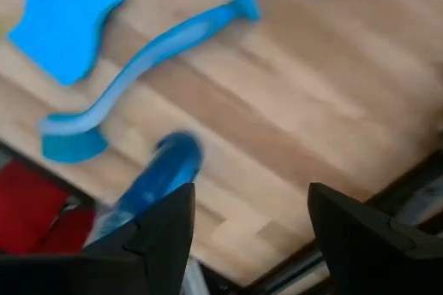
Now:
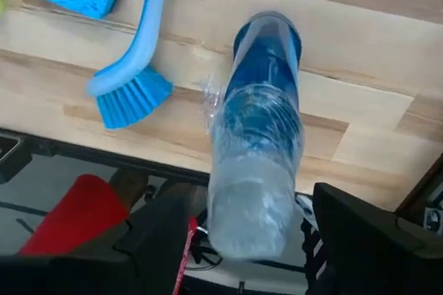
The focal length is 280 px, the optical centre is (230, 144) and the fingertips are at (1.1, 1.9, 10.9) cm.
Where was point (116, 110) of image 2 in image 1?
[55, 149]
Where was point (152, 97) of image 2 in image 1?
[88, 150]
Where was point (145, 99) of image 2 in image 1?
[81, 150]
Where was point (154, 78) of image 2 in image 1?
[94, 139]
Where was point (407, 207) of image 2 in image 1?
[252, 288]
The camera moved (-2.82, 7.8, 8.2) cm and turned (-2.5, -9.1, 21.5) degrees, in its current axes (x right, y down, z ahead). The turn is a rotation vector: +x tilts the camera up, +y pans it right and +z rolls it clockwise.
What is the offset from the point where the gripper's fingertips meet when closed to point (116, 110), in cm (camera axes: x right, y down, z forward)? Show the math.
In image 1: (55, 149)
Lens distortion: small
With the camera's turn undone = (55, 149) rotated by (2.5, 9.1, -21.5) degrees = (122, 188)
Shift in y = 188 − 110 = 78 px
Pixels from centre = 188 − 144 = 44 px
Depth = (focal length × move down − pixels from centre × move ahead) ÷ shift = (280 × 7.8 − 44 × 8.2) ÷ 78 = (2184 − 360.8) ÷ 78 = 1823.2 ÷ 78 = 23.4 cm
Right of the camera = (x − centre x) × depth ÷ focal length = (116 − 230) × 23.4 ÷ 280 = -9.5 cm
Down from the camera = (y − centre y) × depth ÷ focal length = (110 − 144) × 23.4 ÷ 280 = -2.8 cm
From the fingertips = (right, down, depth) − fingertips = (-9.5, -2.8, 23.4) − (1.1, 1.9, 10.9) = (-10.6, -4.7, 12.5) cm
Would closing now pinch that exact spot? no
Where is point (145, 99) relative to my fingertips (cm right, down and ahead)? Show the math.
In image 1: (81, 150)
Lens distortion: small
With the camera's turn undone = (81, 150) rotated by (2.5, 9.1, -21.5) degrees = (143, 181)
Shift in y = 181 − 99 = 82 px
Pixels from centre = 181 − 144 = 37 px
Depth = (focal length × move down − pixels from centre × move ahead) ÷ shift = (280 × 7.8 − 37 × 8.2) ÷ 82 = (2184 − 303.4) ÷ 82 = 1880.6 ÷ 82 = 22.9 cm
Right of the camera = (x − centre x) × depth ÷ focal length = (145 − 230) × 22.9 ÷ 280 = -7.0 cm
Down from the camera = (y − centre y) × depth ÷ focal length = (99 − 144) × 22.9 ÷ 280 = -3.7 cm
From the fingertips = (right, down, depth) − fingertips = (-7.0, -3.7, 22.9) − (1.1, 1.9, 10.9) = (-8.1, -5.6, 12.0) cm
Would closing now pinch that exact spot? no
